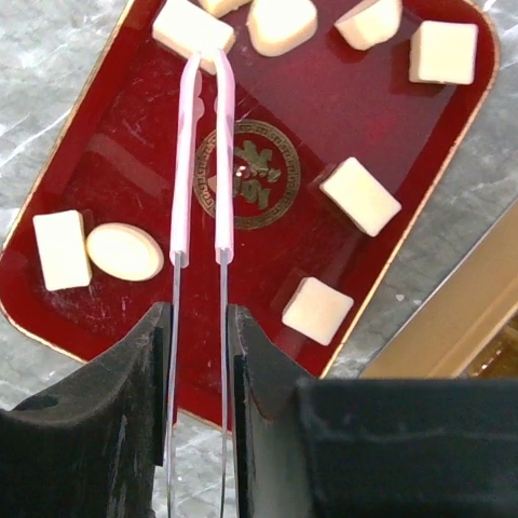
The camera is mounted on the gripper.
remaining end effector advance to the red tray at (331, 107)	0.13m
end effector tip to the tweezers at (188, 103) distance	0.08m
the gold compartment tin at (516, 313) offset left or right of the gripper	0.13m to the right
the gold compartment tin at (516, 313) forward distance from tips along the approach axis	0.03m
